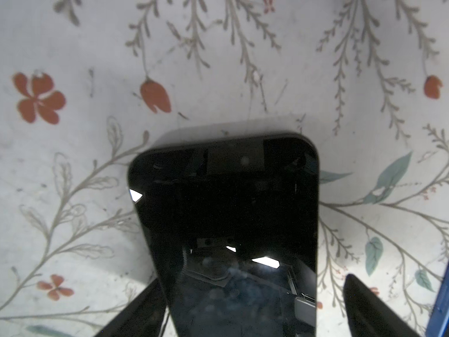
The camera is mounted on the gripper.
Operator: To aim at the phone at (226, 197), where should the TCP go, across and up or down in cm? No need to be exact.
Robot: Left 1 cm, then up 5 cm.
